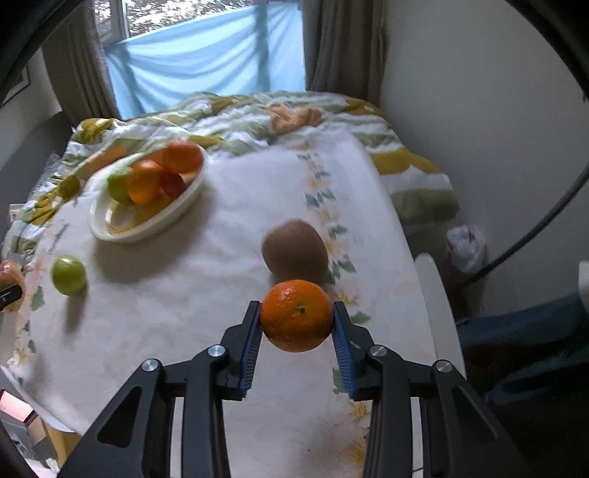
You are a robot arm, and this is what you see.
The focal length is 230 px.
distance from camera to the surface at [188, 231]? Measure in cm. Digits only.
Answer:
24.2
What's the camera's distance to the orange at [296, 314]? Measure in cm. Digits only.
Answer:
9.9
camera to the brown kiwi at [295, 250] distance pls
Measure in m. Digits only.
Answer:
0.183
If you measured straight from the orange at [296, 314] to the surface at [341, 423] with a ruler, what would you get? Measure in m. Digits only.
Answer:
0.114
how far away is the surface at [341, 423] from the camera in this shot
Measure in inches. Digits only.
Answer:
5.3
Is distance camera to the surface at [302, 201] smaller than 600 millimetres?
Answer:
Yes.
